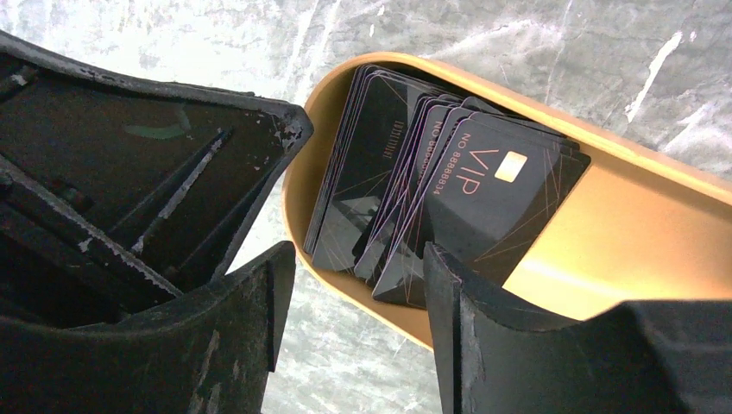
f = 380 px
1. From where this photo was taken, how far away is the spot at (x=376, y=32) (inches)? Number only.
6.6
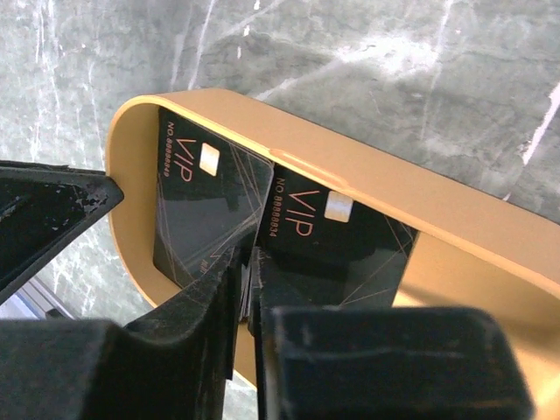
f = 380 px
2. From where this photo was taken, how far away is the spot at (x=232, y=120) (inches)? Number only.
4.9
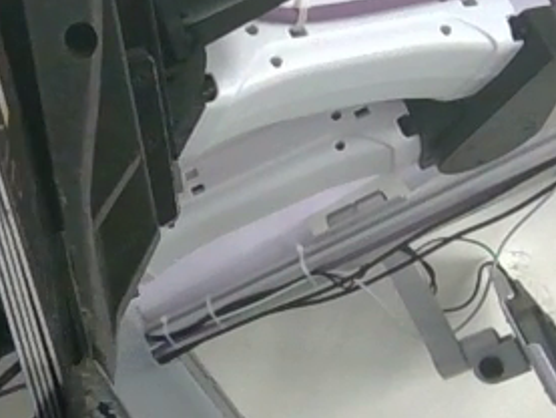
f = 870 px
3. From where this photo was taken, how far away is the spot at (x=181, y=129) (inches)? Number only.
14.5
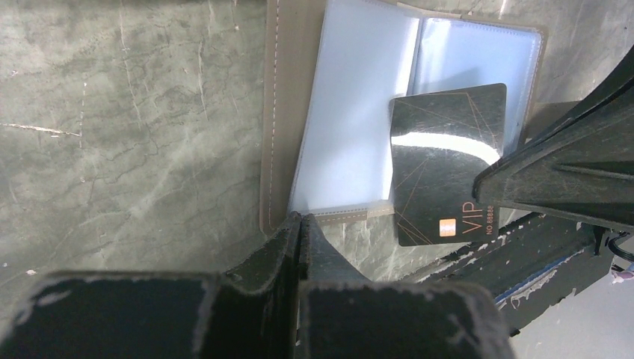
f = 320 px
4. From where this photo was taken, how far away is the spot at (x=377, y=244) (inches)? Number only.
7.3
